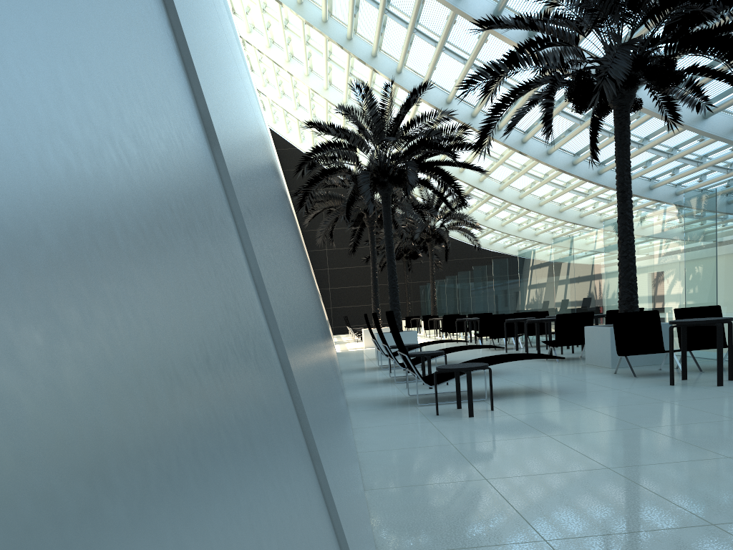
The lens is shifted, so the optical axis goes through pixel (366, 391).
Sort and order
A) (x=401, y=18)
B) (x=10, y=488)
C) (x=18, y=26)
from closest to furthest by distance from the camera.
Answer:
1. (x=10, y=488)
2. (x=18, y=26)
3. (x=401, y=18)

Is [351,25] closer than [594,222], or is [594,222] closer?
[351,25]

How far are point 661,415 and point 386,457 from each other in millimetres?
2740

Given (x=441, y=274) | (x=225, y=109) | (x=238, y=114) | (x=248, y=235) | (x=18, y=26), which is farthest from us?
(x=441, y=274)

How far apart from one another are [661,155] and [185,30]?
20530 millimetres

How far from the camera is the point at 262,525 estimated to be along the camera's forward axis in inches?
26.7

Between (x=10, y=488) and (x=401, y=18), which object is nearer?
(x=10, y=488)

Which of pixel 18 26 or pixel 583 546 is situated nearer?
pixel 18 26

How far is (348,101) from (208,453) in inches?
1133

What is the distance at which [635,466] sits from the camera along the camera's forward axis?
4.12m

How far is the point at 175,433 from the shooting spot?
47 centimetres

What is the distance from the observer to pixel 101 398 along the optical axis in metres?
0.35

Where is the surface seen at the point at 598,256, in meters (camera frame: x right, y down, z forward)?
(5.16, -2.99, 13.87)

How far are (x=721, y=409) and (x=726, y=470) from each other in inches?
89.2

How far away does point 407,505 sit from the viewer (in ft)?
12.0

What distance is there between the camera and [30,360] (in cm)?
29

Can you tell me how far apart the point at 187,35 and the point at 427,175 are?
14.9m

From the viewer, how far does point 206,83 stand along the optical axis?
59.1 inches

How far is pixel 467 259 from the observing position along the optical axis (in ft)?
132

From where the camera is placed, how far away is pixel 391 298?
617 inches

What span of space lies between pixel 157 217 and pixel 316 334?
3.39 m

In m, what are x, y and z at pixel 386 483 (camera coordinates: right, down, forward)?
(0.13, 0.62, 4.16)

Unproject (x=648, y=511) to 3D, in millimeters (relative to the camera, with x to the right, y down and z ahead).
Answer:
(1468, 626, 3244)
